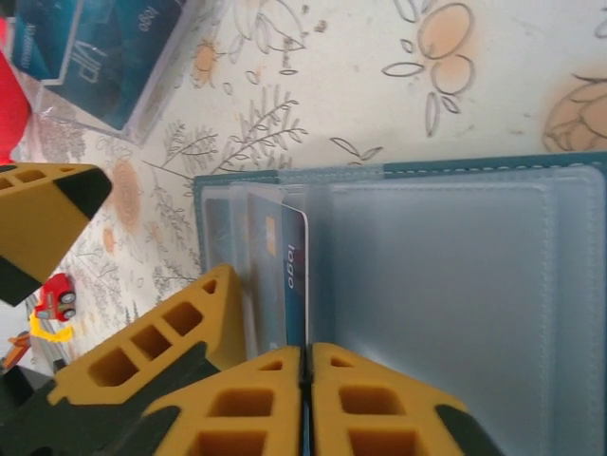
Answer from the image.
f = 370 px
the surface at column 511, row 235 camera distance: 3 inches
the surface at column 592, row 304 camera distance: 3 inches
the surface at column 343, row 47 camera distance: 4 inches
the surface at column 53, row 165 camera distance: 7 inches
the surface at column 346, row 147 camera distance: 4 inches
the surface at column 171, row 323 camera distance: 5 inches
